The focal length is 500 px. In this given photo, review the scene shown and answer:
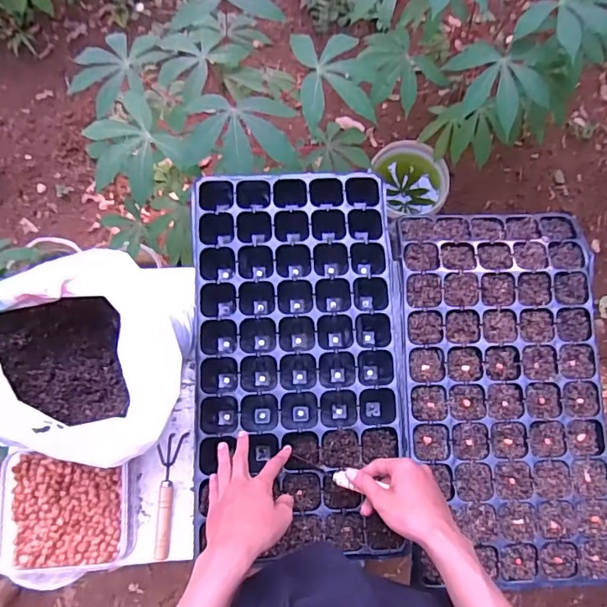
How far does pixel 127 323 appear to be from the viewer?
1.839 ft

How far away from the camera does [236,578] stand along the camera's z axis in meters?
0.436

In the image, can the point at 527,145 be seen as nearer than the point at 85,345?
No

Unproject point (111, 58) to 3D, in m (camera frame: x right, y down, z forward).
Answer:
(-0.366, -0.467, 1.086)

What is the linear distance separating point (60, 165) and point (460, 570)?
1.548 metres

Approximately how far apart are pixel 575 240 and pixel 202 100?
0.638 metres

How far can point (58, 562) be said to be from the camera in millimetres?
604

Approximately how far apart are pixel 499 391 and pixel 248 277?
384 millimetres

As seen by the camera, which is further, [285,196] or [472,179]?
[472,179]

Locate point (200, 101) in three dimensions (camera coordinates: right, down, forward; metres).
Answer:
(-0.164, -0.328, 0.898)

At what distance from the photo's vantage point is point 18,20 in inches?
66.20

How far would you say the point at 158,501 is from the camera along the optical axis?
642mm

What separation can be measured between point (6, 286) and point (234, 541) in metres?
0.372

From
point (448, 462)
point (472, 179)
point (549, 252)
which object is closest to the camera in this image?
point (448, 462)

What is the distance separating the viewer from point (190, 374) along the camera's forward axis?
27.56 inches

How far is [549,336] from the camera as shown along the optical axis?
2.150ft

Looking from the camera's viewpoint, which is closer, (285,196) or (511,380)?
(511,380)

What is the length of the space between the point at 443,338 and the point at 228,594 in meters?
0.411

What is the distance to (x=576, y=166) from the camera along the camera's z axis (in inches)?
58.67

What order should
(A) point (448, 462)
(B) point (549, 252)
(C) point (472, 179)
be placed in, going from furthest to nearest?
(C) point (472, 179), (B) point (549, 252), (A) point (448, 462)

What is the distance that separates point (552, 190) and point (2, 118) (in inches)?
64.48

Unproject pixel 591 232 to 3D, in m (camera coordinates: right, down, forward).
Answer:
(0.916, -0.222, 1.525)

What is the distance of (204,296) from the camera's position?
71.8 cm
